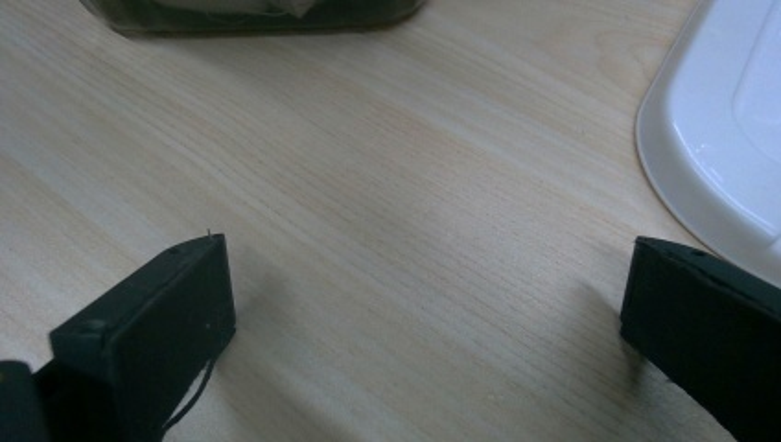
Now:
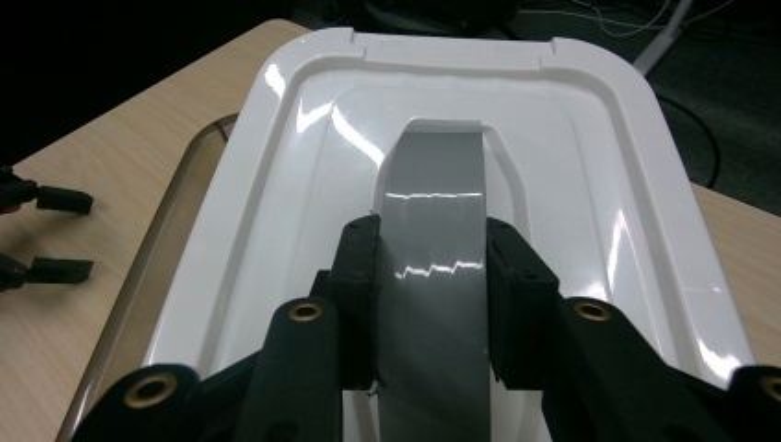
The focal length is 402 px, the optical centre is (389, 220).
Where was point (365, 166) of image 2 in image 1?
out of view
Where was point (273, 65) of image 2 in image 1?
out of view
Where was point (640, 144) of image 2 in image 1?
out of view
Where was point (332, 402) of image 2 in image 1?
on the gripper
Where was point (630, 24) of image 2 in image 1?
out of view
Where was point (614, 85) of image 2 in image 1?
out of view
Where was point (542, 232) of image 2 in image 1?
out of view
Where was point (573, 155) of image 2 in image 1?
out of view
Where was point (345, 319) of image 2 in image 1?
on the gripper
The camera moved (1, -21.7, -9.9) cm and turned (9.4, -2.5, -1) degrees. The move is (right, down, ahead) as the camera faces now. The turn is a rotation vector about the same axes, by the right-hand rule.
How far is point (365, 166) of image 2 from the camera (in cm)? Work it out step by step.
Match in image 1: out of view, so can't triangulate
Depth by eye ≈ 15.0 cm
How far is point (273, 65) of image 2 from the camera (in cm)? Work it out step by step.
Match in image 1: out of view, so can't triangulate
Depth by eye ≈ 17.9 cm
